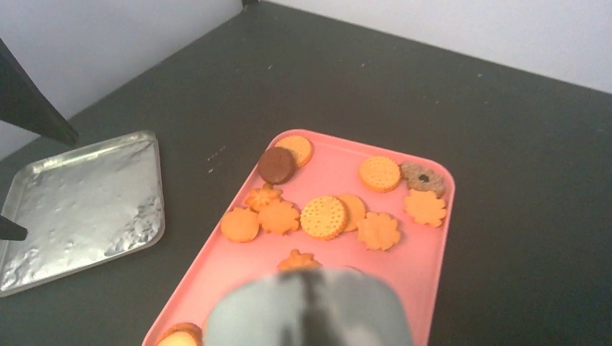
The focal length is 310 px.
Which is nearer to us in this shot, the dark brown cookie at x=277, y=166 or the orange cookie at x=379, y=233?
The orange cookie
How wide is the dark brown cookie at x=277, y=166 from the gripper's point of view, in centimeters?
Approximately 4.4 centimeters
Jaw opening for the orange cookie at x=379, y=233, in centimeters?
Approximately 3.9 centimeters
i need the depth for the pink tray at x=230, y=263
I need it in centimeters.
Approximately 31.3 centimeters
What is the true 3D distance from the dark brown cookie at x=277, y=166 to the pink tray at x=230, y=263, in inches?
Approximately 4.6 inches
